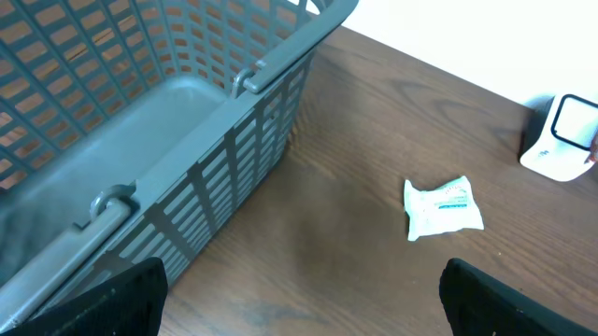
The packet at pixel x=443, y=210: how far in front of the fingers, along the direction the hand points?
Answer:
Roughly 11.5 in ahead of the tips.
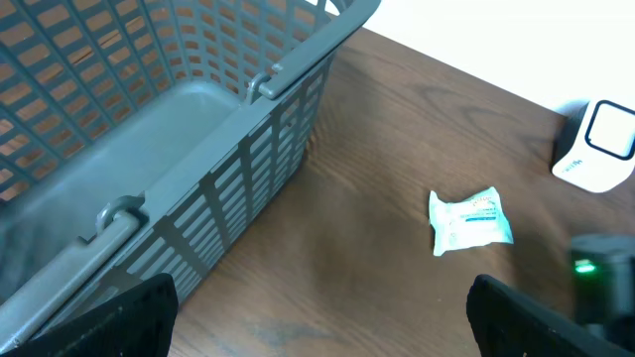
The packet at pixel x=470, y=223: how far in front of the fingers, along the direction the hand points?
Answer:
Roughly 11.4 in ahead of the tips.
